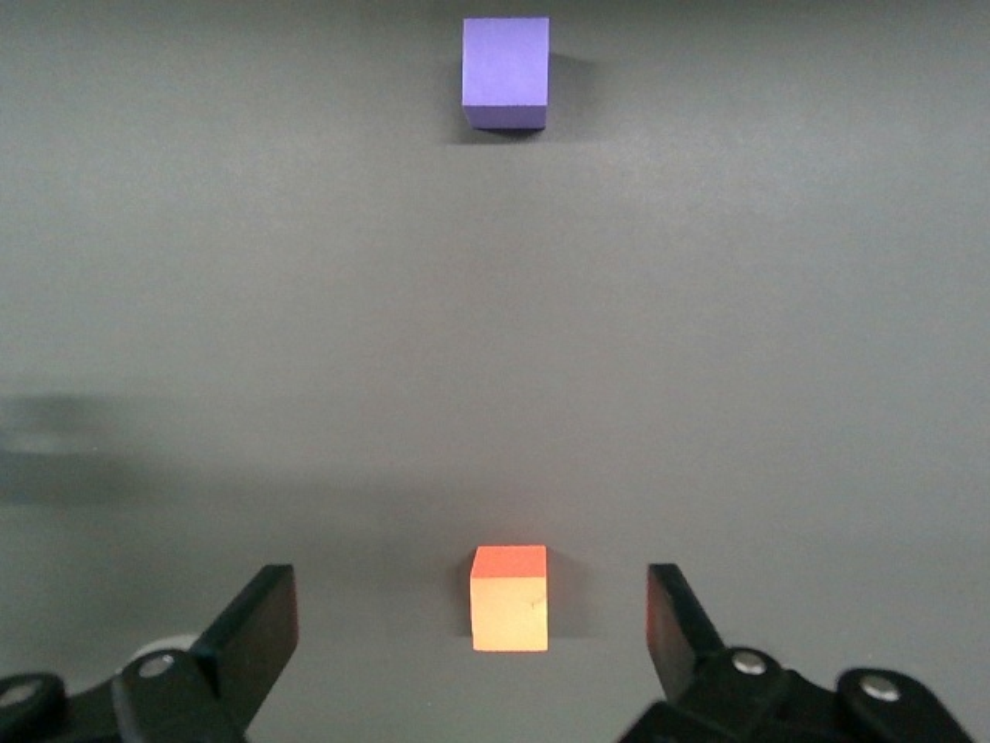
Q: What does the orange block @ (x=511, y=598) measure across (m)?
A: 0.062 m wide.
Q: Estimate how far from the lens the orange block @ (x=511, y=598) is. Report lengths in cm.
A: Around 47.3 cm.
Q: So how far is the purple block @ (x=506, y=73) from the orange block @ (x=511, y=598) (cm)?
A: That's roughly 39.3 cm.
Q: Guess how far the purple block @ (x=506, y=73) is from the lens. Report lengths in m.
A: Roughly 0.421 m.
